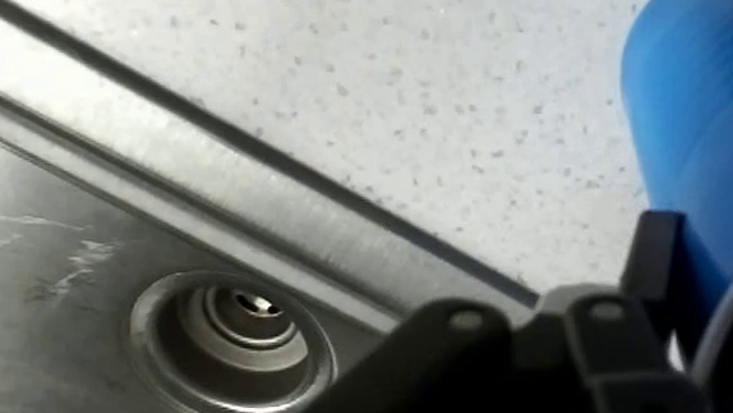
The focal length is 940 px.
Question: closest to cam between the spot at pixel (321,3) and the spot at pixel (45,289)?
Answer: the spot at pixel (321,3)

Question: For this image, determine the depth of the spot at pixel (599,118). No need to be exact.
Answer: about 10 inches

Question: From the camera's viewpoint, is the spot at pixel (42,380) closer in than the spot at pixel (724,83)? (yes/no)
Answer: no

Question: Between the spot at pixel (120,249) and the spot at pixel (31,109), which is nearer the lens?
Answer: the spot at pixel (31,109)

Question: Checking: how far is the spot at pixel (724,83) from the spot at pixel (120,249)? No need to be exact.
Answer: about 14 inches

